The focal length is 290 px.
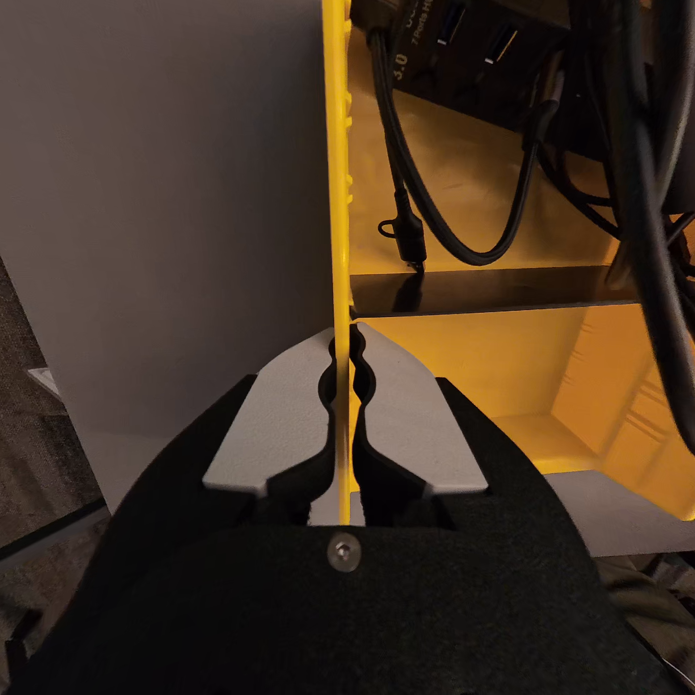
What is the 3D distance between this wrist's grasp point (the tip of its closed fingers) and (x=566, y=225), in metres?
0.167

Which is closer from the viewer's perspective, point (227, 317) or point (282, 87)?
point (282, 87)

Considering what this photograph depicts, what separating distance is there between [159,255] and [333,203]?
139 millimetres

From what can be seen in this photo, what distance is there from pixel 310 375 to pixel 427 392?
37 millimetres

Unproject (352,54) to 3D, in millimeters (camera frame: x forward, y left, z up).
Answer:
(145, -2, 146)

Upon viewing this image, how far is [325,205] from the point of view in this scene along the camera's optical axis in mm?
177

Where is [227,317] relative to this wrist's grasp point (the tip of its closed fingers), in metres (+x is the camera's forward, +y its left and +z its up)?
(0.056, 0.082, 0.012)

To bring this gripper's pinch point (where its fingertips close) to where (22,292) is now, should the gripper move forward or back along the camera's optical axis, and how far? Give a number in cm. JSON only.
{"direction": "forward", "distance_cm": 3.6}

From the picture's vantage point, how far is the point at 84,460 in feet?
3.704

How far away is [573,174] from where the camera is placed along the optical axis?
0.175 meters

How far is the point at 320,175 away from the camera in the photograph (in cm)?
17.0

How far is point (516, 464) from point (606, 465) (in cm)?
21.0

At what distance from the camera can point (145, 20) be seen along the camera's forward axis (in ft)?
0.448

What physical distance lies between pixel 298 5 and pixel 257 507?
21.1 centimetres

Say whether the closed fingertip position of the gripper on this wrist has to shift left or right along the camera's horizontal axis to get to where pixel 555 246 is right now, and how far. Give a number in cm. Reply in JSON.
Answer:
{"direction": "right", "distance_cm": 14.1}

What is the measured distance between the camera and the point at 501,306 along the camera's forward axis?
14.3 cm

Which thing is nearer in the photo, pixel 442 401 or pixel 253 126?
pixel 442 401

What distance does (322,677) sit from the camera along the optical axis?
0.123 ft

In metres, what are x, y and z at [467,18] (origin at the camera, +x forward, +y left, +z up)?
(0.112, -0.046, 0.126)

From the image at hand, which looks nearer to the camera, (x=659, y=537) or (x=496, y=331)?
(x=496, y=331)

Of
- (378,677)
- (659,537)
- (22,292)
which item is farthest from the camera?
(659,537)

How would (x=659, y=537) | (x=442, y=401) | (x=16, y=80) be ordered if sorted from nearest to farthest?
(x=442, y=401) → (x=16, y=80) → (x=659, y=537)

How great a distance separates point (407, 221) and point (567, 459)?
0.212 m

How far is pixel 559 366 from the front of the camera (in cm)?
23.6

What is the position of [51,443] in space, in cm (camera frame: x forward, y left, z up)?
(108.7, 110.1, -35.9)

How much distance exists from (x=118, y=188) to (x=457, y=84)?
0.186 meters

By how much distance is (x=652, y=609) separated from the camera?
435 mm
